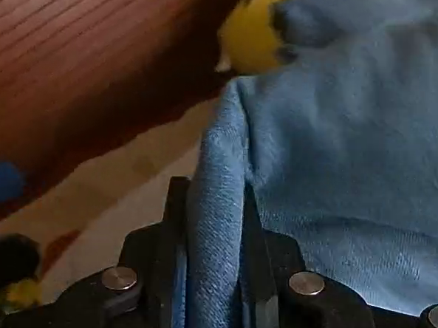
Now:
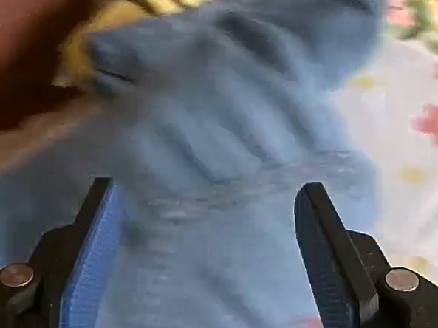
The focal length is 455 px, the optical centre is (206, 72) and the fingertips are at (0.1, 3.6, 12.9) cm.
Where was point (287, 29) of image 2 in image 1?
out of view
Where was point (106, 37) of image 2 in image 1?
[292, 4]
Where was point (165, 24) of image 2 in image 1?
out of view
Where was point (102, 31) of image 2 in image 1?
[281, 2]
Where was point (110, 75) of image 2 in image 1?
[298, 44]
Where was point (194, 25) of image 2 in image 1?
out of view
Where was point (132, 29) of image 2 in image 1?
out of view
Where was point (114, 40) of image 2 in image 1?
[301, 6]
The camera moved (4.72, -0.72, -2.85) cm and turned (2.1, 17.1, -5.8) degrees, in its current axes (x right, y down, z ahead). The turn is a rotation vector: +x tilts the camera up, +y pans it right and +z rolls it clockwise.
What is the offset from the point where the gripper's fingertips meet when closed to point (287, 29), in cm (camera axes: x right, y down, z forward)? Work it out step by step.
In image 1: out of view, so can't triangulate
Estimated depth ~ 37.1 cm
Right of the camera = (x - centre x) * depth / focal length = (287 - 206) * 37.1 / 455 = 6.6 cm
Down from the camera = (y - centre y) * depth / focal length = (29 - 72) * 37.1 / 455 = -3.5 cm
Offset = (right, down, depth) - fingertips = (6.6, -3.5, 37.1) - (0.1, 3.6, 12.9) = (6.5, -7.1, 24.2) cm
Between the fingers? no
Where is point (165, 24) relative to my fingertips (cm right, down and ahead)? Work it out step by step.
In image 1: out of view, so can't triangulate
Estimated depth ~ 37.7 cm
Right of the camera = (x - centre x) * depth / focal length = (165 - 206) * 37.7 / 455 = -3.4 cm
Down from the camera = (y - centre y) * depth / focal length = (24 - 72) * 37.7 / 455 = -4.0 cm
Offset = (right, down, depth) - fingertips = (-3.4, -4.0, 37.7) - (0.1, 3.6, 12.9) = (-3.5, -7.6, 24.8) cm
Between the fingers? no
